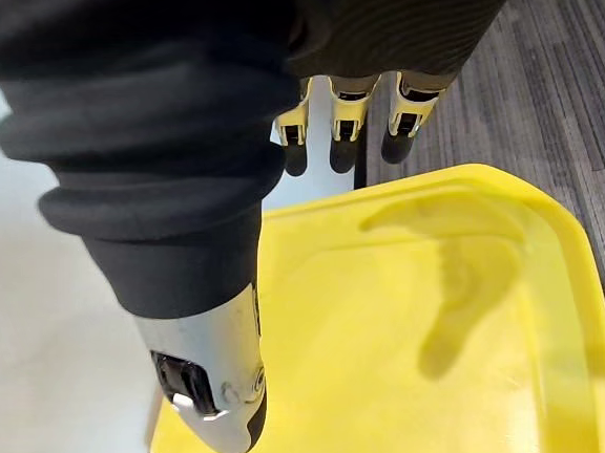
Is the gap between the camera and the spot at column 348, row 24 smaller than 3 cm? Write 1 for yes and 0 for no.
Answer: 0
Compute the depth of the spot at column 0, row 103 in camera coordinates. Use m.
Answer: Approximately 0.235 m.
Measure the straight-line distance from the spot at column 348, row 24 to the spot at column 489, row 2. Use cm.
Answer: Best guess: 2.9 cm.
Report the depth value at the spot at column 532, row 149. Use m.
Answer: The depth is 0.558 m.
